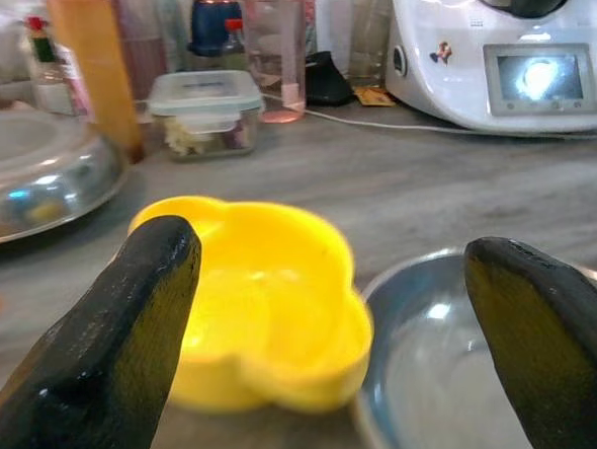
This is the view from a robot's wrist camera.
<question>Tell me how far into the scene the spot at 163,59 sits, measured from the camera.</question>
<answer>~51.9 cm.</answer>
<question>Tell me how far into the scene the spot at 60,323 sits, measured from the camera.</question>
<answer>~6.4 cm.</answer>
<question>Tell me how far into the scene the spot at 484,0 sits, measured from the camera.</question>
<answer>~46.9 cm.</answer>
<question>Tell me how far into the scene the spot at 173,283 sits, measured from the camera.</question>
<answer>~8.1 cm.</answer>
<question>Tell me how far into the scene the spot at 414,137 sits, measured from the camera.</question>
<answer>~47.8 cm.</answer>
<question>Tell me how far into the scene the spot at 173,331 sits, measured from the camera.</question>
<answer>~8.3 cm.</answer>
